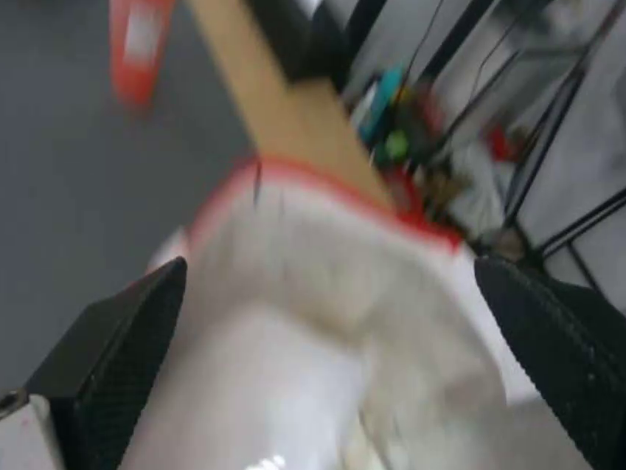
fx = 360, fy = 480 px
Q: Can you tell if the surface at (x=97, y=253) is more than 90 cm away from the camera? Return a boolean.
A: false
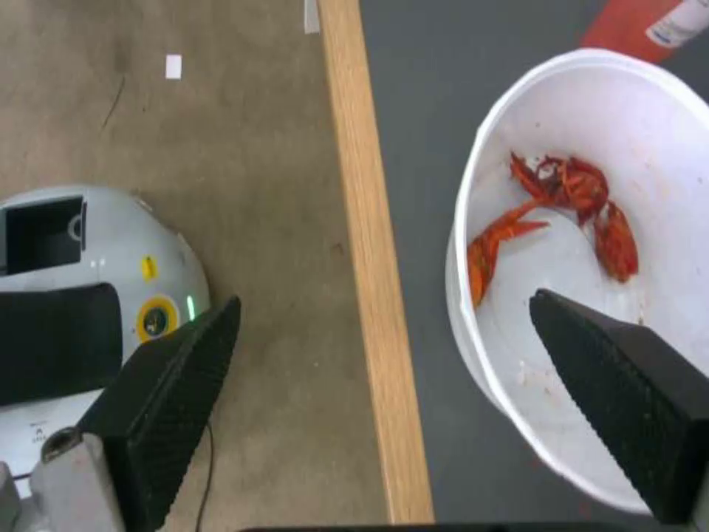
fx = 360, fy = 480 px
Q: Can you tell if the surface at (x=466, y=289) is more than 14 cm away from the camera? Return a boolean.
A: true
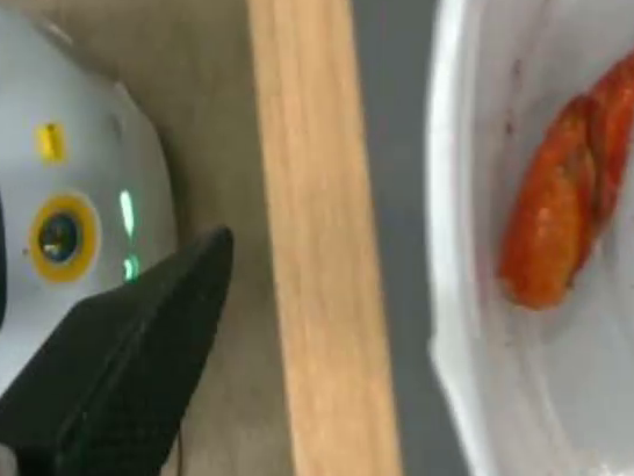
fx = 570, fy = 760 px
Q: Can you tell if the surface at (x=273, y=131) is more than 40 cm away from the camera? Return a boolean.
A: false
